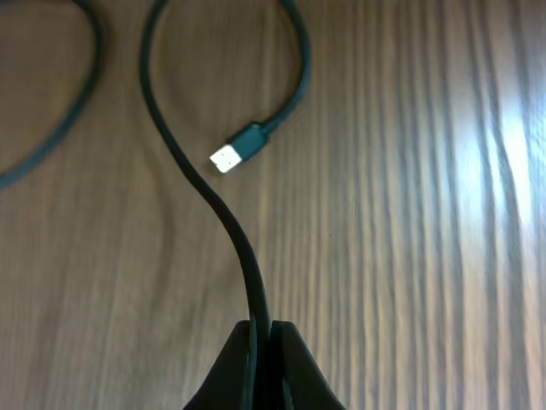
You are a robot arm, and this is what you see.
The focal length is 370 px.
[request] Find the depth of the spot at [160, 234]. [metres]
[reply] 0.207 meters
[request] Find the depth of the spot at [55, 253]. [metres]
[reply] 0.209 meters
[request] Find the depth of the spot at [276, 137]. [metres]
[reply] 0.212 meters
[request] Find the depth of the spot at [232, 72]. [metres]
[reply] 0.220 meters
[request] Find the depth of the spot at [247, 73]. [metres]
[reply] 0.219 meters
